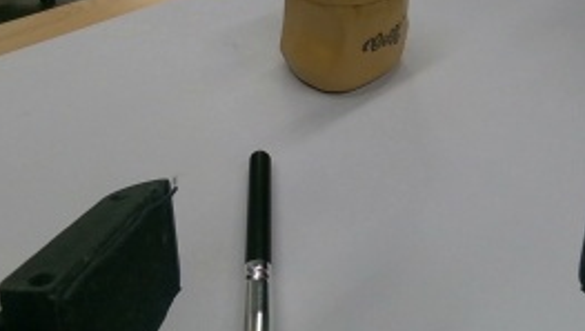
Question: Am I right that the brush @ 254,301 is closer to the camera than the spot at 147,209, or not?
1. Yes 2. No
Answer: 2. No

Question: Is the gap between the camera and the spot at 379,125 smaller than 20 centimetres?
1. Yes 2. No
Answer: 2. No

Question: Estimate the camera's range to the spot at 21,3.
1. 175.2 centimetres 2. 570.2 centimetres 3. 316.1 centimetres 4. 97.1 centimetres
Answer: 1. 175.2 centimetres

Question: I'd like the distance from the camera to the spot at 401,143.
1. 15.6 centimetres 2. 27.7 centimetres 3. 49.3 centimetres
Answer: 2. 27.7 centimetres

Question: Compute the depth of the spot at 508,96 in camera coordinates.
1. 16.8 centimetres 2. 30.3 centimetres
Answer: 2. 30.3 centimetres

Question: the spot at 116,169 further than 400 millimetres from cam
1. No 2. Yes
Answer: 1. No

